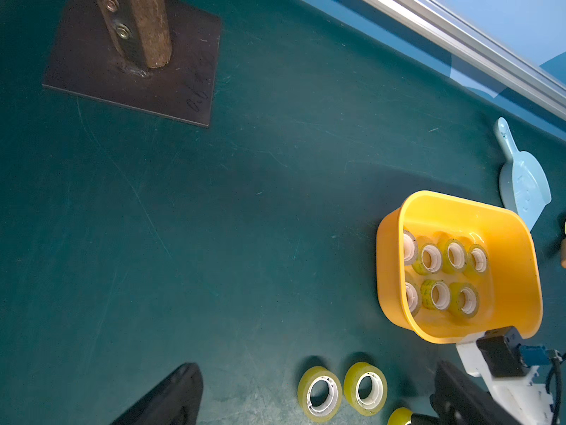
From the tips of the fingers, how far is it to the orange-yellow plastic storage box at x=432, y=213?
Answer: 30.0 cm
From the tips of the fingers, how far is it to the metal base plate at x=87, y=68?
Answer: 33.3 cm
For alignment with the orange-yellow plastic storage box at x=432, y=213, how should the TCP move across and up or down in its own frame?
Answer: 16.2 cm right; 5.2 cm down
